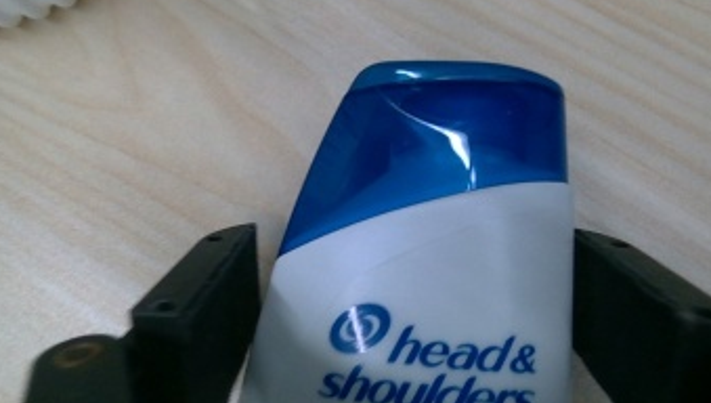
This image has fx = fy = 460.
Input: Does this frame include the bottle? Yes or no?
Output: yes
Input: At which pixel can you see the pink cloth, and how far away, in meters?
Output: No pink cloth in view, so I can't say.
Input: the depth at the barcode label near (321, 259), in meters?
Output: No barcode label in view, so I can't say.
